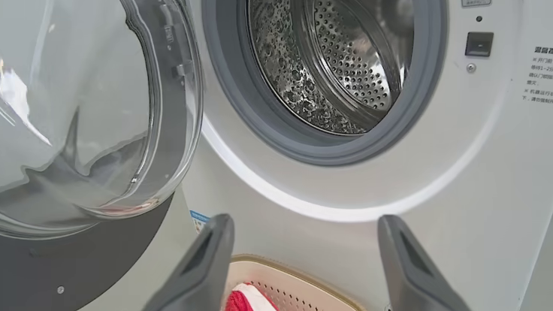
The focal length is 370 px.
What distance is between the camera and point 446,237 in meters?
0.407

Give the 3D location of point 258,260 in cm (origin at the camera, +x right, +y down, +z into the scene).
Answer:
(-3.0, 16.6, 57.5)

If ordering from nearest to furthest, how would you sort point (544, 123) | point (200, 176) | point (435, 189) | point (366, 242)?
point (544, 123), point (435, 189), point (366, 242), point (200, 176)

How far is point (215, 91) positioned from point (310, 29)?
316mm

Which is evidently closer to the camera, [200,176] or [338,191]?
[338,191]

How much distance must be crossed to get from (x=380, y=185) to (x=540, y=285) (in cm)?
44.7

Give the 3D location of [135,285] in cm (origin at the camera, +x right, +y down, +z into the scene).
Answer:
(-29.8, 27.5, 76.4)

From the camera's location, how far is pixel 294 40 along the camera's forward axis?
0.782 meters

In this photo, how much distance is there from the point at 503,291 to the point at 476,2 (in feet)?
0.990

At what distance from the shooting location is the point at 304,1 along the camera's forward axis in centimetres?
77.1

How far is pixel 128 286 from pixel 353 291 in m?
0.484

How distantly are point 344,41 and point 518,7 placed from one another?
0.450m

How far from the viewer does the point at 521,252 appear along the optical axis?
360 millimetres

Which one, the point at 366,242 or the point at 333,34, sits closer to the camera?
the point at 366,242

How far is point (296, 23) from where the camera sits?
2.530 feet

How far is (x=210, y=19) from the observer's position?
0.479m

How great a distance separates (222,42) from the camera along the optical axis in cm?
49.2

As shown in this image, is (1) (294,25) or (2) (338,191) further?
(1) (294,25)

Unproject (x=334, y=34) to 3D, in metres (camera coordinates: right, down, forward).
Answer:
(0.112, -0.233, 0.742)

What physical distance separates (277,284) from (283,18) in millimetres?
499

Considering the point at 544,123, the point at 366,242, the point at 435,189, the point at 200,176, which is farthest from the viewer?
the point at 200,176

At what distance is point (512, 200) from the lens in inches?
13.62

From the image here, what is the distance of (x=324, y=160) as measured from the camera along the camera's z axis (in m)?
0.494
